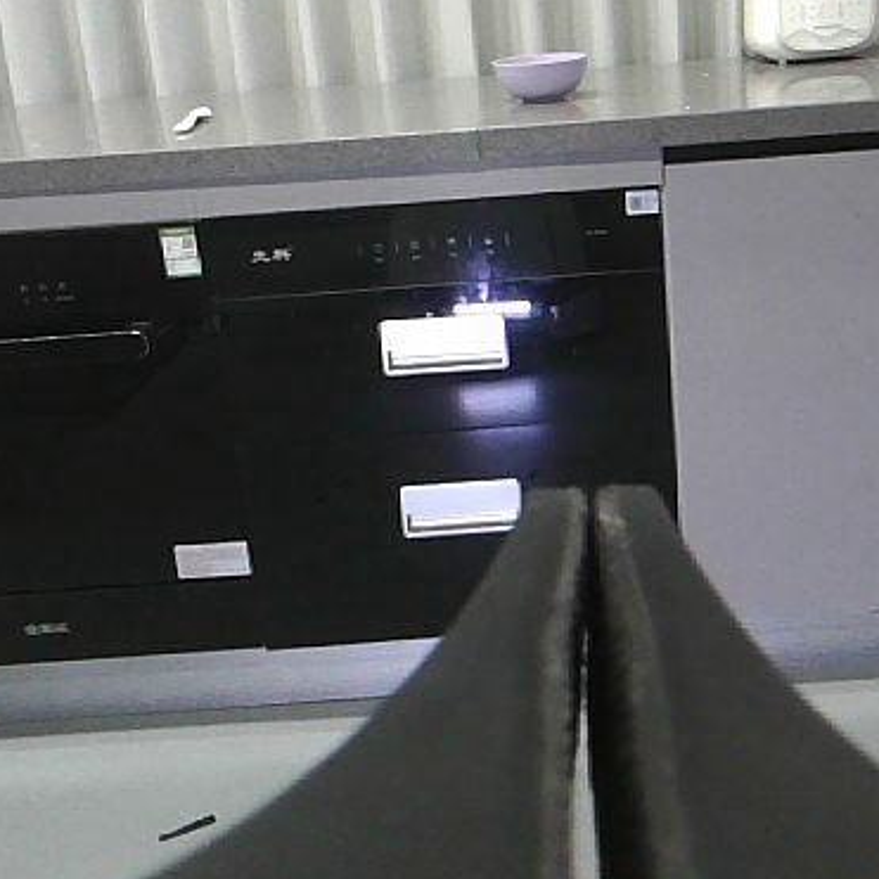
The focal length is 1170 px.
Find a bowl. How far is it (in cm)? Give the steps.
Pixel: (539, 79)
Opposite edges: (498, 77), (581, 77)
Apparent size = 581 - 498 = 83 px
True size ≈ 11.3 cm
Distance from the camera = focal length × true size / apparent size = 1170 × 11.3 / 83 = 159.3 cm
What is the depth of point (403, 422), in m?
1.554
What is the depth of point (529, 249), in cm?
148.7
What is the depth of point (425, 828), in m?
0.062
